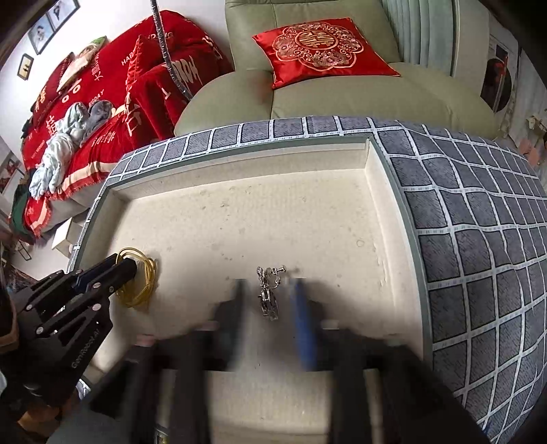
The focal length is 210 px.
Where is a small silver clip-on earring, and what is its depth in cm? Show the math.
Location: (268, 290)
Opposite edges: (271, 267), (273, 320)
Size in the image = sqrt((273 - 271)^2 + (320 - 267)^2) = 53 px
Physical size ≈ 3.5 cm
Distance = focal length * physical size / size in the image = 210 * 3.5 / 53 = 13.9 cm
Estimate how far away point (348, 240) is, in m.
0.140
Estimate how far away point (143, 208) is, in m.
0.206
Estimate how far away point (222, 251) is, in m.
0.155
